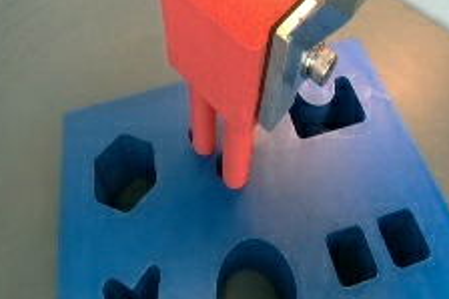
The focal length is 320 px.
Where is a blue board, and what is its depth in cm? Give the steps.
Pixel: (363, 251)
Endpoints: (63, 209), (447, 209)
Span in the image = 447 - 63 = 384 px
Real span ≈ 23.1 cm
Distance from the camera = focal length * real span / span in the image = 320 * 23.1 / 384 = 19.2 cm
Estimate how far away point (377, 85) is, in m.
0.225
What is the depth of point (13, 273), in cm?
22.7
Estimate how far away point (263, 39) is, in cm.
11.5
